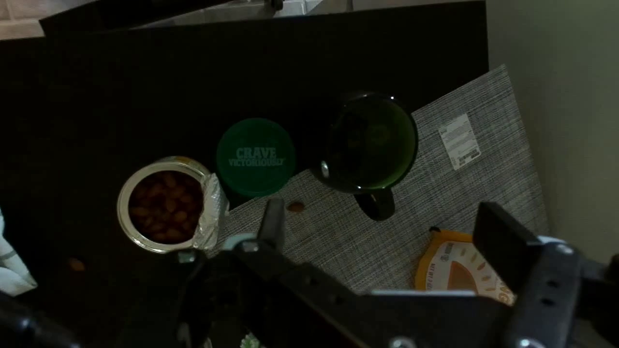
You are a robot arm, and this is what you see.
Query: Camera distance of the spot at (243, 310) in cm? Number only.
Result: 11.5
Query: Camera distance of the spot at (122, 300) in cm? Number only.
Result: 38.0
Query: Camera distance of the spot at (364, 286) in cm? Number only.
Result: 44.8
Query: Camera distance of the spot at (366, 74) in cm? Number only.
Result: 41.1
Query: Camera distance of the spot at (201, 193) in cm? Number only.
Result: 34.8
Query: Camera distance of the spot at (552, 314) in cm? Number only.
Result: 7.9
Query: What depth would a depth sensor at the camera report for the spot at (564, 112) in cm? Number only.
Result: 45.5
